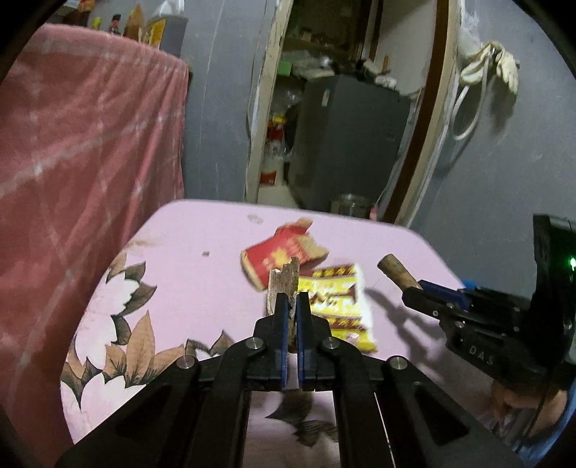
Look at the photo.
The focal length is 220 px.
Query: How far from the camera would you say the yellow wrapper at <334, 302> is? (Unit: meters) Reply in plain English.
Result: It's roughly 0.170 m from the lens.
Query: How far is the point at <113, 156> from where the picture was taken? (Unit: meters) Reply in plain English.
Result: Its depth is about 0.192 m.
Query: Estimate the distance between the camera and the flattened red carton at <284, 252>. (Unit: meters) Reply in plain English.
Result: Depth: 0.207 m.
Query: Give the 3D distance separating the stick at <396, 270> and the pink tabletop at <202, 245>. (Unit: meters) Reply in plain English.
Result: Around 0.200 m.
